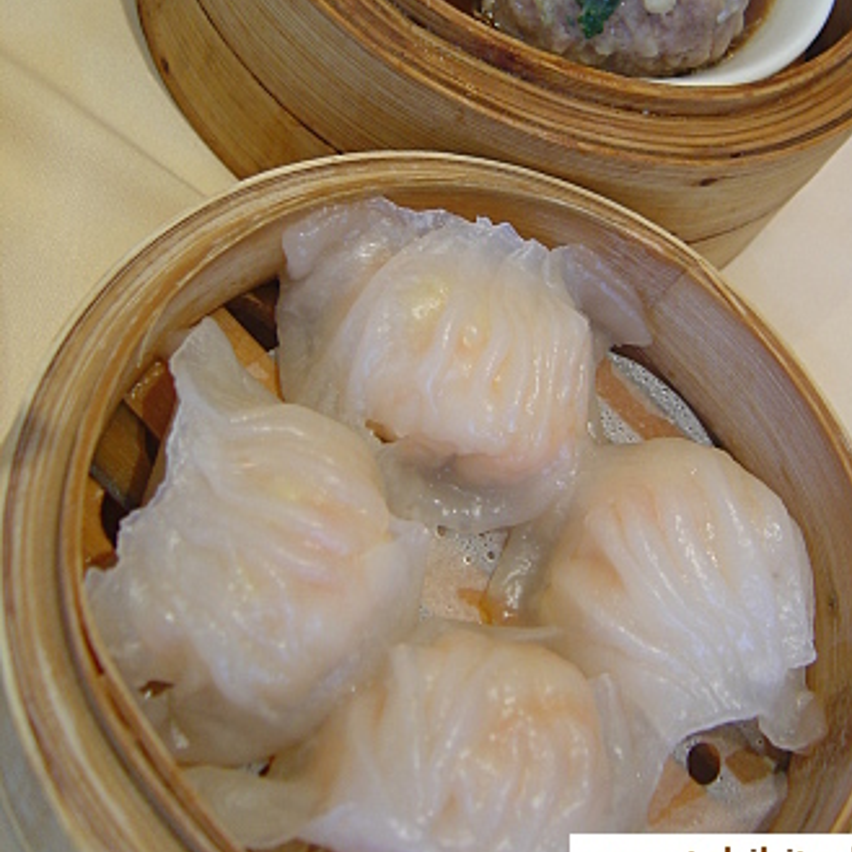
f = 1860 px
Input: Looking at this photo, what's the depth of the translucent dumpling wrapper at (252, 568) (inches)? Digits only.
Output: 11.3
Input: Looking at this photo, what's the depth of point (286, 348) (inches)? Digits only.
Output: 12.9
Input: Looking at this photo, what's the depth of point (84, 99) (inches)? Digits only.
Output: 14.7
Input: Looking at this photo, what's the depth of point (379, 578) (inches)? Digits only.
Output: 11.5
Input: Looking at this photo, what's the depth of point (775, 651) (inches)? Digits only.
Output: 12.2
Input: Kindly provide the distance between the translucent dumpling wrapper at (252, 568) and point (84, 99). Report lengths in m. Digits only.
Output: 0.125
